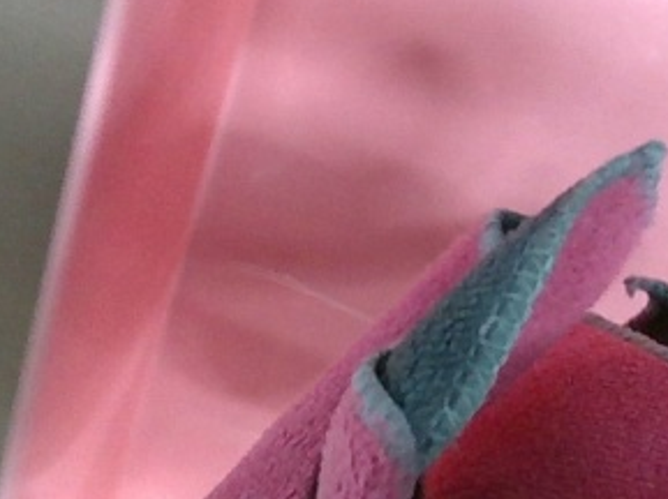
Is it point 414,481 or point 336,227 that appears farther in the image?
point 336,227

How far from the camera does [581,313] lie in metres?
0.182

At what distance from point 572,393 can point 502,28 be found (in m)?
0.127

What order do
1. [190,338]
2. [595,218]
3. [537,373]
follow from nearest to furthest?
[595,218], [537,373], [190,338]

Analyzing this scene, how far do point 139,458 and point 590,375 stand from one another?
21.5cm

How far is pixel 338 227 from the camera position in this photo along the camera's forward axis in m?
0.302

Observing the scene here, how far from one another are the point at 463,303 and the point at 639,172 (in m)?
0.053

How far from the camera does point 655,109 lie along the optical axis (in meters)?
0.273

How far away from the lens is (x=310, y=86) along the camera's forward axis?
0.284m

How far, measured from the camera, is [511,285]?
0.154m

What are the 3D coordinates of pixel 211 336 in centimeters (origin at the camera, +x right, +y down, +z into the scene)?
(-4.2, 3.0, 32.7)

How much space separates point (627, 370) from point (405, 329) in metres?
0.056

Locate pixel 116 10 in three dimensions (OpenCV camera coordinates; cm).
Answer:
(-4.5, -5.0, 18.8)

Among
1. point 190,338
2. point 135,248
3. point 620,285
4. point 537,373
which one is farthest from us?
point 190,338

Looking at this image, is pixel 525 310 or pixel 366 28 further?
pixel 366 28

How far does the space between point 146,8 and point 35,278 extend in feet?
0.524

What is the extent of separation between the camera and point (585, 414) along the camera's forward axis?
0.185m

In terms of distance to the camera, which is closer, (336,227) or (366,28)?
(366,28)

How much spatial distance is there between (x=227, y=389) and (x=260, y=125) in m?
0.100

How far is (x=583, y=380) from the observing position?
0.189m

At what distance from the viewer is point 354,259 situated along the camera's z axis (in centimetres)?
30.5

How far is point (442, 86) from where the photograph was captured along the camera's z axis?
0.278m

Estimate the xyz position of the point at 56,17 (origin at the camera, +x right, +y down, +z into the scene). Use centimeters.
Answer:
(-8.8, -7.5, 29.2)
